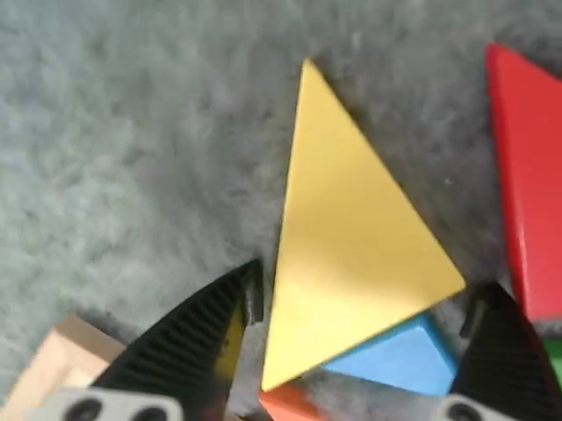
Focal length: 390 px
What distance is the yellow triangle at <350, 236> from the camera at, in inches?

4.0

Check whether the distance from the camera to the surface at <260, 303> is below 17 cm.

yep

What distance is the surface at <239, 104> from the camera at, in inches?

3.8

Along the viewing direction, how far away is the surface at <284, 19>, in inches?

3.5

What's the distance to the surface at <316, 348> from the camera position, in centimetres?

11.4

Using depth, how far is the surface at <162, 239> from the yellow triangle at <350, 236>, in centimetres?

5.4

